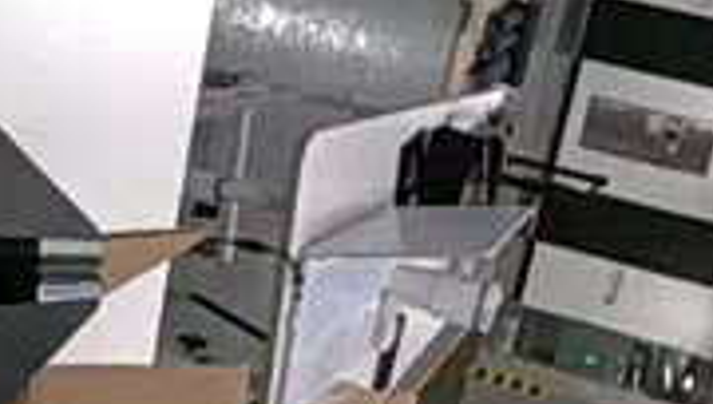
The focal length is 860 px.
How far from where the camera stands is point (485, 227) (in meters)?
1.17

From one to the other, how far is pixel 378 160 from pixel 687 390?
8.48 meters

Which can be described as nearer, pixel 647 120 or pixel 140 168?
pixel 140 168

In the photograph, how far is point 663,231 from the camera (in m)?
8.67

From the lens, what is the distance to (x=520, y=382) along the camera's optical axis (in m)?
7.81

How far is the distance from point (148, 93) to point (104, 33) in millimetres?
51

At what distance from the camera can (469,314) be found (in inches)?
58.36

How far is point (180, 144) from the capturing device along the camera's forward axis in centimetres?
52.6

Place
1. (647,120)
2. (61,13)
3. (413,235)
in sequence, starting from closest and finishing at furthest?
(61,13) < (413,235) < (647,120)

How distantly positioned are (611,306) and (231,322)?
7.29 meters

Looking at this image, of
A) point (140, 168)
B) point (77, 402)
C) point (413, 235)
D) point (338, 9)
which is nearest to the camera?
point (77, 402)

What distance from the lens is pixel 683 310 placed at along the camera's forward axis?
8674 mm

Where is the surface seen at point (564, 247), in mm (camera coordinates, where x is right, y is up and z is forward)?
(2242, -489, 9023)

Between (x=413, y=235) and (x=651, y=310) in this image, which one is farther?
(x=651, y=310)

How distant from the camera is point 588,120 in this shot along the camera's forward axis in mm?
8819

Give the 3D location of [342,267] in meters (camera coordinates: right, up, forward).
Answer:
(-0.016, -0.094, 1.220)

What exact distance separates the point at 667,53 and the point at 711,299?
257.1 centimetres

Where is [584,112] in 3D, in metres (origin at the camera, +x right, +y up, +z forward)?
(2.385, 0.928, 8.833)

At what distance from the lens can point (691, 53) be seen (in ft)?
27.64

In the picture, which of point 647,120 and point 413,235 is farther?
point 647,120

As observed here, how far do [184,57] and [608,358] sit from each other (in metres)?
9.11

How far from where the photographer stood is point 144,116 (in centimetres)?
48.8

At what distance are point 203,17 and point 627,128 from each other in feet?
28.57
